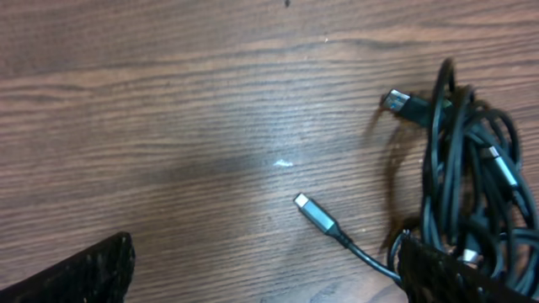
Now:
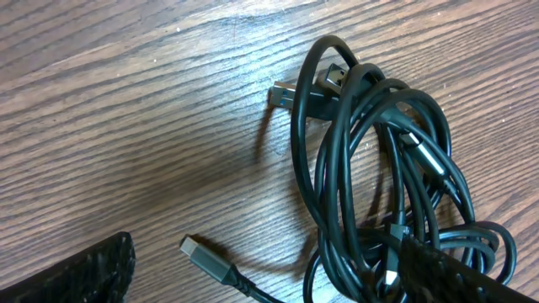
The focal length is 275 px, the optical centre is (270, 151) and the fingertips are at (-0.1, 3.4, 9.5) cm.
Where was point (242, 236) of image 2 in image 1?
[342, 204]
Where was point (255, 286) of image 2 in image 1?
[353, 243]
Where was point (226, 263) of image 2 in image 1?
[331, 220]
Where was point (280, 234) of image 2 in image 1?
[371, 209]
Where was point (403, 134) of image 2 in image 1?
[483, 148]
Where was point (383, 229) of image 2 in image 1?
[464, 218]
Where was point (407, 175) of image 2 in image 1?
[484, 181]
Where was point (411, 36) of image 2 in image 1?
[493, 79]
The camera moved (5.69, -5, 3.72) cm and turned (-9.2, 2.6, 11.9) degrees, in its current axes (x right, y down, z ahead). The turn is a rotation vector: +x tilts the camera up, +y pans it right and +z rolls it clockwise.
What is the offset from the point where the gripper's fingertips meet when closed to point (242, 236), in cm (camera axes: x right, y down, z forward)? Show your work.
Same point in image 1: (342, 204)
Lens distortion: small
With the camera's turn undone = (342, 204) rotated by (9.2, -2.6, -11.9) degrees = (333, 145)
Disparity in x = 333 − 242 = 91 px
Pixels from centre = 333 − 270 = 63 px
Depth = (focal length × move right − pixels from centre × move ahead) / disparity = (275 × 5.69 − 63 × 3.72) / 91 = (1564.75 − 234.36) / 91 = 1330.39 / 91 = 14.6 cm
Right of the camera = (x − centre x) × depth / focal length = (242 − 270) × 14.6 / 275 = -1.5 cm
Down from the camera = (y − centre y) × depth / focal length = (236 − 151) × 14.6 / 275 = 4.5 cm
From the fingertips = (right, down, depth) − fingertips = (-1.5, 4.5, 14.6) − (-0.1, 3.4, 9.5) = (-1.4, 1.1, 5.1) cm
Is that point where the fingertips would close? no
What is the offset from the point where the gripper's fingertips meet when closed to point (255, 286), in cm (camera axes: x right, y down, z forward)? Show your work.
Same point in image 1: (353, 243)
Lens distortion: small
With the camera's turn undone = (353, 243) rotated by (9.2, -2.6, -11.9) degrees = (349, 179)
Disparity in y = 179 − 286 = -107 px
Pixels from centre = 179 − 151 = 28 px
Depth = (focal length × move down − pixels from centre × move ahead) / disparity = (275 × (-5) − 28 × 3.72) / (-107) = (-1375 − 104.16) / (-107) = -1479.16 / (-107) = 13.8 cm
Right of the camera = (x − centre x) × depth / focal length = (255 − 270) × 13.8 / 275 = -0.8 cm
Down from the camera = (y − centre y) × depth / focal length = (286 − 151) × 13.8 / 275 = 6.8 cm
From the fingertips = (right, down, depth) − fingertips = (-0.8, 6.8, 13.8) − (-0.1, 3.4, 9.5) = (-0.7, 3.4, 4.3) cm
Is that point where the fingertips would close? no
